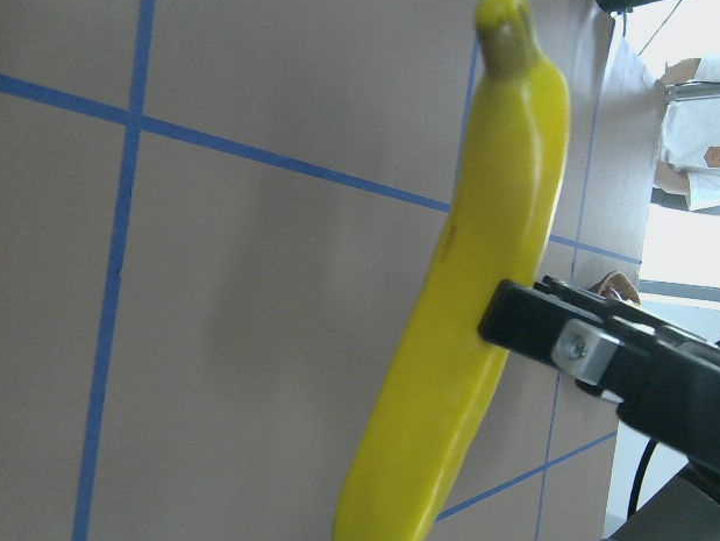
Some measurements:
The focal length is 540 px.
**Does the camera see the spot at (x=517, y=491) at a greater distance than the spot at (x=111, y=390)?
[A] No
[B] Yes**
[B]

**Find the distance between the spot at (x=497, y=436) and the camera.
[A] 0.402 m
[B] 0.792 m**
[B]

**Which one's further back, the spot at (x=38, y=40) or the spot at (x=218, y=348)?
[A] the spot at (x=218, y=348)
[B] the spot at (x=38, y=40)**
[A]

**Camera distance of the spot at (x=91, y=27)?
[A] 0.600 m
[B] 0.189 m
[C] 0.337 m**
[C]

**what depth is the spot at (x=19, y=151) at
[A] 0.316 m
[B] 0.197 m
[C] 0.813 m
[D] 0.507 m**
[A]

